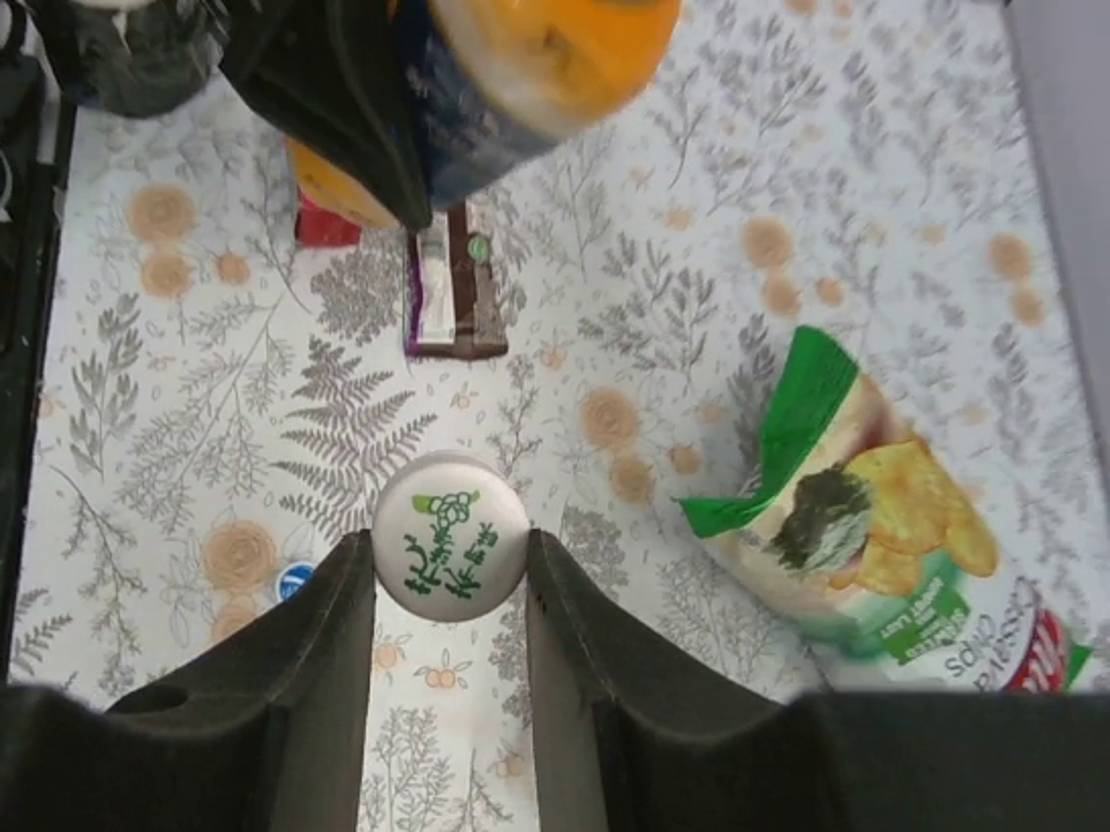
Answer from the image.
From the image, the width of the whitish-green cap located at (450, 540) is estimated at 2.8 cm.
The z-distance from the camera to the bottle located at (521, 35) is 16.9 cm.
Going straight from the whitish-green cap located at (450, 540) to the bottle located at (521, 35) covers 10.8 cm.
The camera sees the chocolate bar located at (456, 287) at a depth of 48.9 cm.
